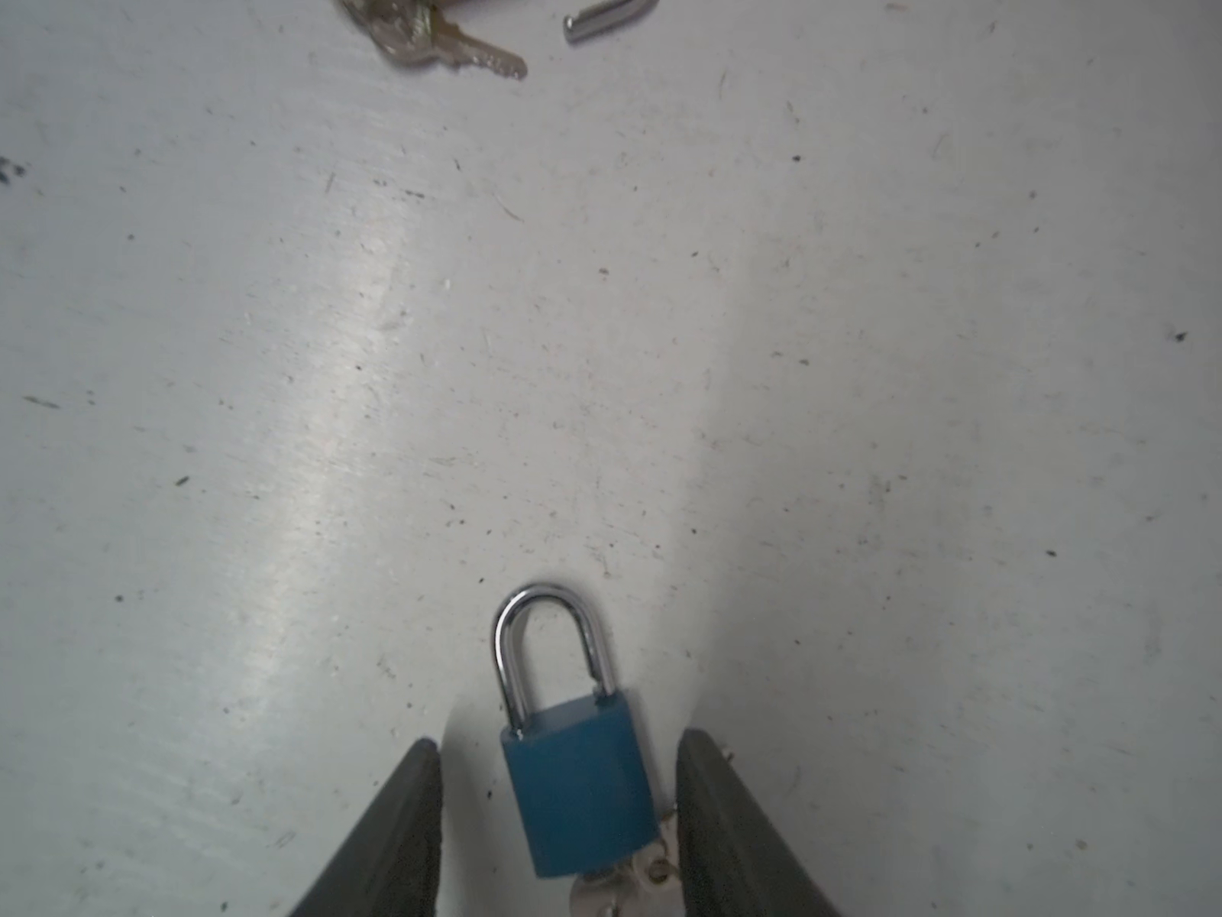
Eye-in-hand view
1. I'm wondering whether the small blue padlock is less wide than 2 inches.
Yes
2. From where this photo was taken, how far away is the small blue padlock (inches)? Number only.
3.7
